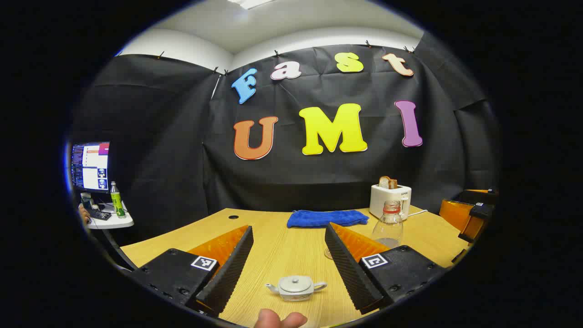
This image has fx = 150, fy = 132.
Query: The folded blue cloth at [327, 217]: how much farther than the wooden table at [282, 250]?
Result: Close to 18.6 cm.
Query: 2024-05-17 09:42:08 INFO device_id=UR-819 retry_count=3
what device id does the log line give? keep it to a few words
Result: device id UR-819
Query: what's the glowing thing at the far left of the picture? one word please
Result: monitor
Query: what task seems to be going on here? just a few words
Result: reaching for a small white object
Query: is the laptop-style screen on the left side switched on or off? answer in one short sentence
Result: the screen is switched on.
